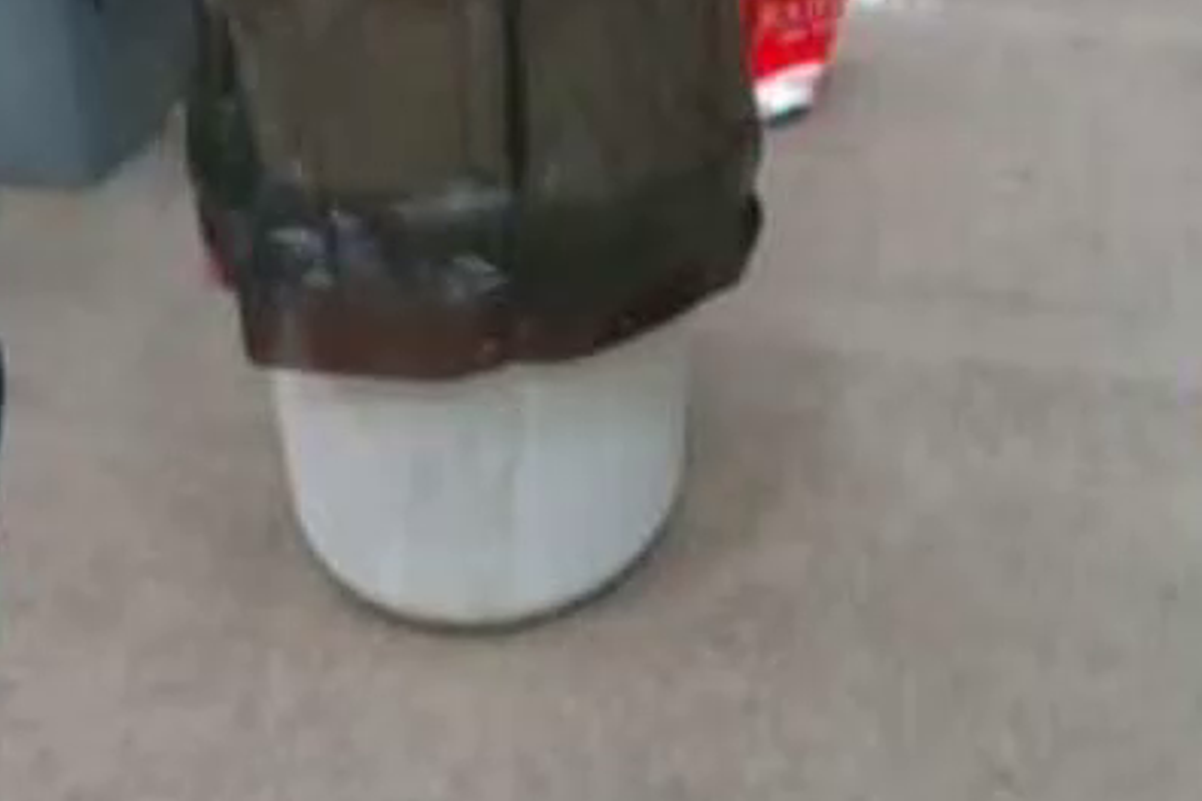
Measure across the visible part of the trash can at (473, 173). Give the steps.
Real size ≈ 23.3 cm
Edges: (197, 198), (758, 149)
Size in the image = √((758 − 197)² + (198 − 149)²) = 563 px
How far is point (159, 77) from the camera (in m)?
1.052
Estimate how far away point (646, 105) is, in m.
0.574
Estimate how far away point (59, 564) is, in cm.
71.9
